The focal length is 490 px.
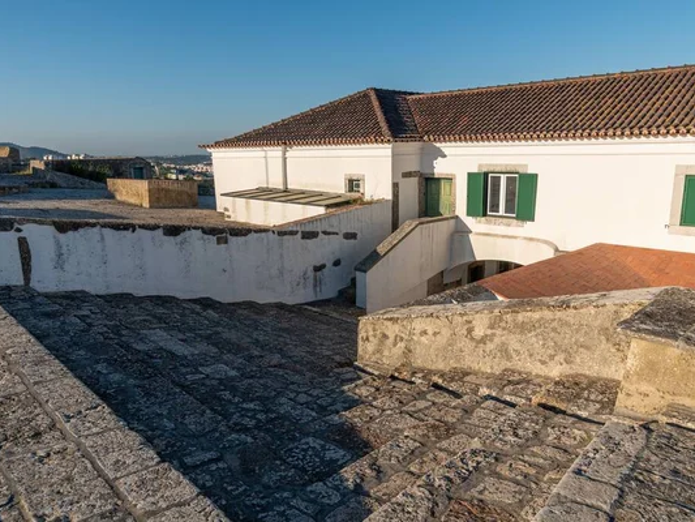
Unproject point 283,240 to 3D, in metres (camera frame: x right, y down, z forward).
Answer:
(-1.54, -0.49, 11.84)

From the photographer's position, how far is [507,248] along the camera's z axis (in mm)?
14420

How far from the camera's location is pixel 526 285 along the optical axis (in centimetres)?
989

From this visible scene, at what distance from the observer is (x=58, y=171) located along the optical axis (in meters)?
30.2

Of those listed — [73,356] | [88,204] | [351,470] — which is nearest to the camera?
[351,470]

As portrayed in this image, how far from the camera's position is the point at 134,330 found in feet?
20.6

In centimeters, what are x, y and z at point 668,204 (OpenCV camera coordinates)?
(758, -134, 1160)

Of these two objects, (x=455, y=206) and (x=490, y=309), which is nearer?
(x=490, y=309)

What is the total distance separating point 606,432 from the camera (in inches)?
111

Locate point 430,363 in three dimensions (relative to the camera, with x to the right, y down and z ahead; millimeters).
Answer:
(966, 1184, 5673)

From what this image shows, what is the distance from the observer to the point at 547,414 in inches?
143

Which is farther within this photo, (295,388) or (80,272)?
(80,272)

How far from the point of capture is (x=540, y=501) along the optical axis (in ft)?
8.18

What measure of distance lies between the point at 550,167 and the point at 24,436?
13.2 metres

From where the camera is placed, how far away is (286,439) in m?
3.74

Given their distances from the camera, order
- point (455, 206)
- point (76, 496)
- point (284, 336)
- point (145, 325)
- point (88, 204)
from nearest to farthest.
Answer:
point (76, 496) < point (145, 325) < point (284, 336) < point (455, 206) < point (88, 204)

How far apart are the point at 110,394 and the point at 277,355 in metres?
2.65

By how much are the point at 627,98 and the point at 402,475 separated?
44.7ft

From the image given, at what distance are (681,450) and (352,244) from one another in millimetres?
11781

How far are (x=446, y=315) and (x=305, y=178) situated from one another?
43.7 feet

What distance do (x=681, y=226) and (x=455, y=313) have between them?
9081 millimetres

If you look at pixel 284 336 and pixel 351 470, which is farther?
pixel 284 336

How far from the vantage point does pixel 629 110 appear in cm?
1256
